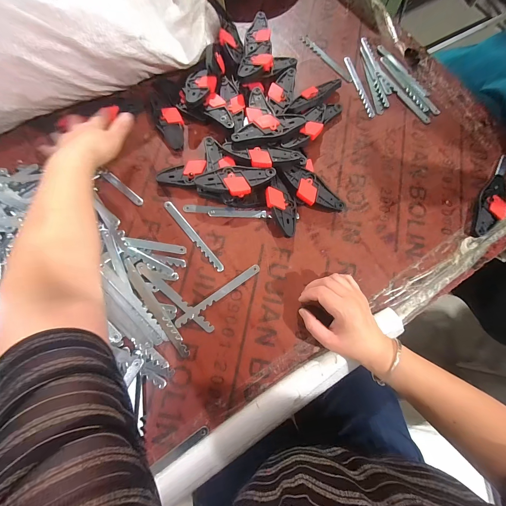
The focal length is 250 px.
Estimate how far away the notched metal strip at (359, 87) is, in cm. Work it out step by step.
Edge pixels: (345, 57), (373, 117)
True span ≈ 13.2 cm
Apparent span = sqrt((373 - 345)^2 + (117 - 57)^2) = 66 px
Depth = focal length * true span / apparent span = 250 * 13.2 / 66 = 50.0 cm
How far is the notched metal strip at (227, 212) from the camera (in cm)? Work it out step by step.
Edge pixels: (182, 209), (270, 215)
True span ≈ 14.7 cm
Apparent span = sqrt((270 - 182)^2 + (215 - 209)^2) = 88 px
Depth = focal length * true span / apparent span = 250 * 14.7 / 88 = 41.8 cm
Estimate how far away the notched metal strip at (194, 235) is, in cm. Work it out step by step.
Edge pixels: (165, 201), (222, 271)
True span ≈ 14.5 cm
Apparent span = sqrt((222 - 165)^2 + (271 - 201)^2) = 90 px
Depth = focal length * true span / apparent span = 250 * 14.5 / 90 = 40.3 cm
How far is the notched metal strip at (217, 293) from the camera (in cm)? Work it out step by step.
Edge pixels: (176, 327), (256, 265)
True span ≈ 15.3 cm
Apparent span = sqrt((256 - 176)^2 + (327 - 265)^2) = 101 px
Depth = focal length * true span / apparent span = 250 * 15.3 / 101 = 37.9 cm
